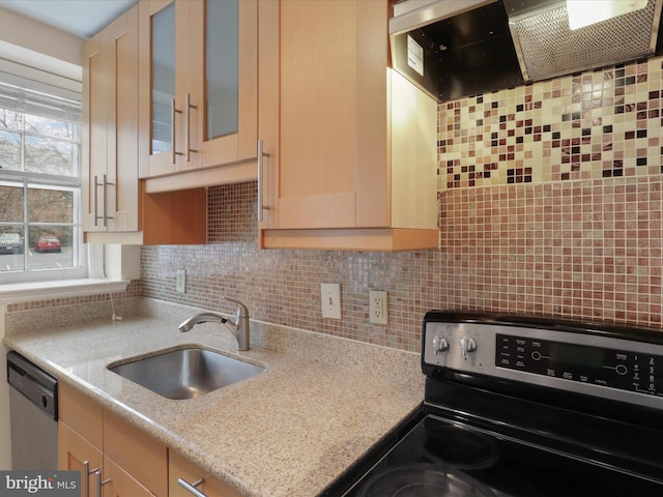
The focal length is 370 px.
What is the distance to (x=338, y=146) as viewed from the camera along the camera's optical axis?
948mm

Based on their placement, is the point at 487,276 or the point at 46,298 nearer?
the point at 487,276

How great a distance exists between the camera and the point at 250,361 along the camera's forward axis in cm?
143

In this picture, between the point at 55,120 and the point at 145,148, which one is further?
the point at 55,120

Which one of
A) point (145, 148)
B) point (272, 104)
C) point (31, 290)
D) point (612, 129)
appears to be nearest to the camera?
point (612, 129)

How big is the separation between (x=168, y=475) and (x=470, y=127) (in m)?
1.23

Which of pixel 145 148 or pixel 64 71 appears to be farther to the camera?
pixel 64 71

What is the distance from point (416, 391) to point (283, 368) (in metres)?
0.48

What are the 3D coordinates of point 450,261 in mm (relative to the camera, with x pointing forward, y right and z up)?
(1116, 354, -39)

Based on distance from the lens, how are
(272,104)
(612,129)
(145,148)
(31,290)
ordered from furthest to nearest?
(31,290) → (145,148) → (272,104) → (612,129)

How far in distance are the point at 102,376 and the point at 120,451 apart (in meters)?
0.27

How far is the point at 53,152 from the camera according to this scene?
6.93ft

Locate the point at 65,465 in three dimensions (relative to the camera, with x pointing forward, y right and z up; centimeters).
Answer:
(135, -96, -78)

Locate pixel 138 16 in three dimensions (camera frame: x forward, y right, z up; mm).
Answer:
(1551, -801, 964)

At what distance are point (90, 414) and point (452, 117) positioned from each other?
1.47 metres

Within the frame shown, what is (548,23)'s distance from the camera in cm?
77

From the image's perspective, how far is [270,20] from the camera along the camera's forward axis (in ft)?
3.52

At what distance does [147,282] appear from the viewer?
220 cm

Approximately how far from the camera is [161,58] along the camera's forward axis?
1472 millimetres

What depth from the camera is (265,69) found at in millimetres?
1090

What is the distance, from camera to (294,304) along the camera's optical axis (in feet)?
4.86

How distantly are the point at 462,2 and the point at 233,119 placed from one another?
74cm

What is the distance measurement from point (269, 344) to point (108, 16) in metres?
1.73
